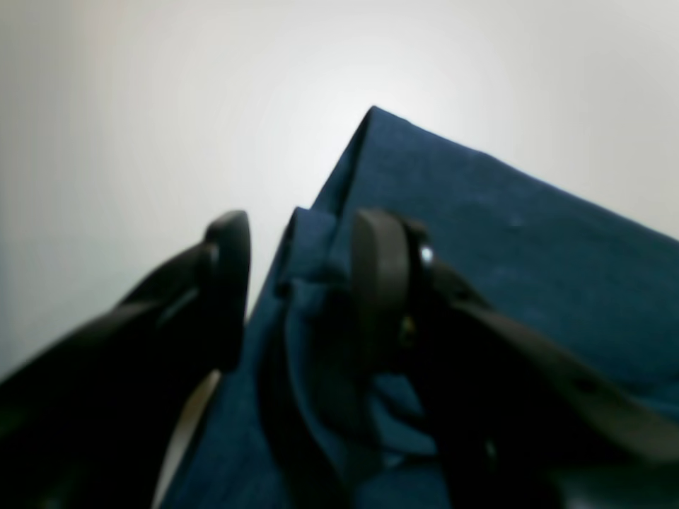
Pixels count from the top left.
camera distance: the spot at pixel (x=56, y=325) less than the spot at pixel (x=230, y=57)?
(A) Yes (B) No
(A) Yes
the camera and the spot at pixel (x=286, y=264) less than 340 mm apart?
(A) No (B) Yes
(B) Yes
Using depth, how far is the spot at pixel (x=150, y=200) from the spot at pixel (x=615, y=295)?
(A) 368 mm (B) 201 mm
(B) 201 mm
